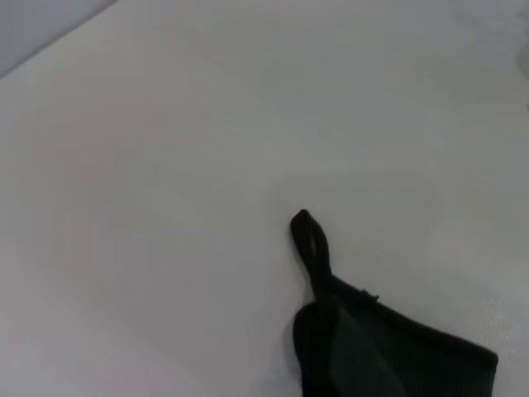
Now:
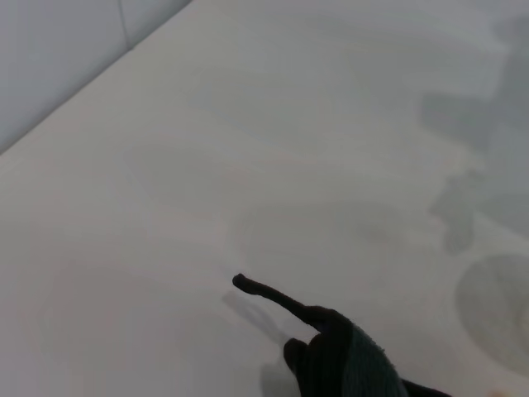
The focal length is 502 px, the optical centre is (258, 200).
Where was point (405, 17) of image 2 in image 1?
out of view
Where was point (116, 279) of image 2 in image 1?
[282, 28]
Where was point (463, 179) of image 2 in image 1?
out of view
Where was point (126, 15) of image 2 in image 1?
out of view
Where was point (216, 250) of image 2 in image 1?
[348, 20]
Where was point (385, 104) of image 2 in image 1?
out of view
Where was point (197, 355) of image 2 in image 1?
[338, 68]
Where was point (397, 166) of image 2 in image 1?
out of view
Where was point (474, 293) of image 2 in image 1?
[526, 58]
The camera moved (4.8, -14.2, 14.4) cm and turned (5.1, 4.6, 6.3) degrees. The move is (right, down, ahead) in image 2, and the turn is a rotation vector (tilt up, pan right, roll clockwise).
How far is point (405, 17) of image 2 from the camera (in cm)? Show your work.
Match in image 1: out of view, so can't triangulate
Depth by eye ~ 46.5 cm
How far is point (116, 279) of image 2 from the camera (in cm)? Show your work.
Match in image 1: (282, 28)
Lens distortion: small
With the camera's turn undone = (282, 28) rotated by (-5.1, -4.6, -6.3) degrees = (225, 77)
Disparity in y = 77 - 279 = -202 px
Pixels from centre = 77 - 200 = -123 px
Depth = (focal length * move down - pixels from centre * move ahead) / disparity = (502 * (-14.2) - (-123) * 14.4) / (-202) = (-7128.4 - (-1771.2)) / (-202) = -5357.2 / (-202) = 26.5 cm
